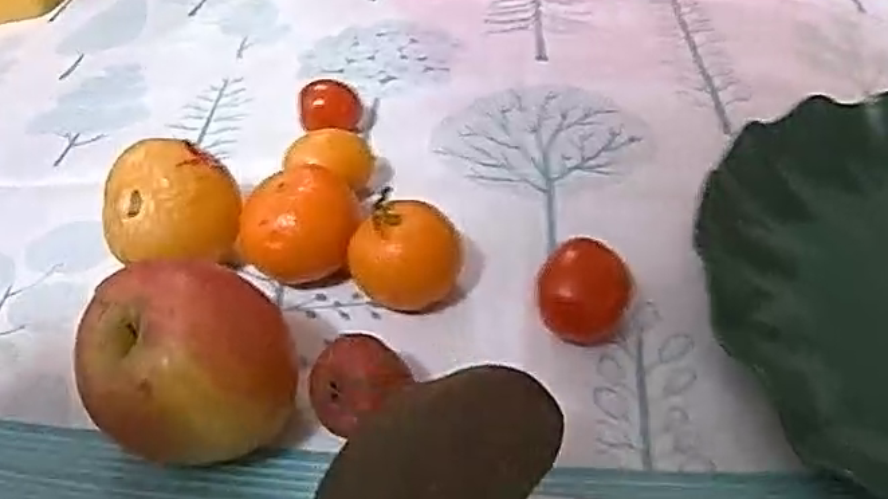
If the image is split into two equal columns numbered 0 and 1 from the right, which holds the apple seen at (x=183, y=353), column 0 or column 1?
=> Column 1
Splitting the photo down the middle, which half would be safe to throw away if the apple is needed, right or left?
=> Right
